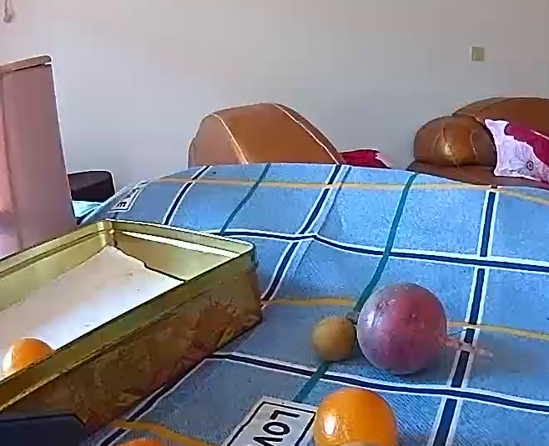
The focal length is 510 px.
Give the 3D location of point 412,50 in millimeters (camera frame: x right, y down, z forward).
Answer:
(712, -983, 2665)

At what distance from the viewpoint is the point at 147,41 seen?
241.6 cm

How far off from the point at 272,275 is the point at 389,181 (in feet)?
0.493

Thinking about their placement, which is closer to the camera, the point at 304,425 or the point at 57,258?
the point at 304,425

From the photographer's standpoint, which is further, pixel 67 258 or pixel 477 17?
pixel 477 17

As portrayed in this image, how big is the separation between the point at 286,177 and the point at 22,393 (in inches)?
14.00

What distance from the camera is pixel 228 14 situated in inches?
96.62

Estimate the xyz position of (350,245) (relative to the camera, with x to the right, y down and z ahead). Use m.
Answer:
(0.062, 0.018, 0.420)

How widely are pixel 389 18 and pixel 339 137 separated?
0.724m

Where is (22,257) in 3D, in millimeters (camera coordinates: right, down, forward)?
(-214, 18, 397)

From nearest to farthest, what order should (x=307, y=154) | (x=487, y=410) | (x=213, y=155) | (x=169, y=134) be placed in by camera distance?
(x=487, y=410), (x=307, y=154), (x=213, y=155), (x=169, y=134)

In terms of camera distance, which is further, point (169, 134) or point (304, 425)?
point (169, 134)

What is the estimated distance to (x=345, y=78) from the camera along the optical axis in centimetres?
265.1

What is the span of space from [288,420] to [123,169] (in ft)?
8.155

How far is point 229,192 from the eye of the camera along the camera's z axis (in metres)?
0.521

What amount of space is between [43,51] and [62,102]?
0.299m

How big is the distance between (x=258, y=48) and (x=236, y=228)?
7.401 feet

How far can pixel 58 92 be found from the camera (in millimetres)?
2393

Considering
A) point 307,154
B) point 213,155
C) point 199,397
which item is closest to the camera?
point 199,397

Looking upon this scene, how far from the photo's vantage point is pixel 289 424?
235 mm

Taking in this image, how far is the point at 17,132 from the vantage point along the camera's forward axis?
19.47 inches

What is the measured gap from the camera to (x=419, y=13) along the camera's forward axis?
2612 mm

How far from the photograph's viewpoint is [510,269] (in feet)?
1.173
